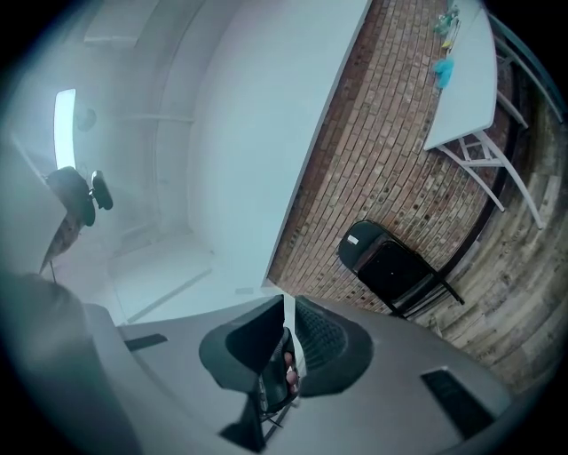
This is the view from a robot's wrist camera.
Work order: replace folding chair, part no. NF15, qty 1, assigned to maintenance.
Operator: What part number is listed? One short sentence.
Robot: The part number is NF15.
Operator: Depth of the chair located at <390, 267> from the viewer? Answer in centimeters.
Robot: around 74.4 centimetres
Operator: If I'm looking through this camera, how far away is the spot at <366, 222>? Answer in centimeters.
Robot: around 80.0 centimetres
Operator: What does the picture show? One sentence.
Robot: A tilted fisheye view of a room with a brick-patterned wall, a black folding chair, a white table and a wood-look floor, with dark gripper parts in the foreground.
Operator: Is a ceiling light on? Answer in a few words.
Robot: Yes, it's lit.
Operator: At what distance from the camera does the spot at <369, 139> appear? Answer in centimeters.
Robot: around 67.4 centimetres
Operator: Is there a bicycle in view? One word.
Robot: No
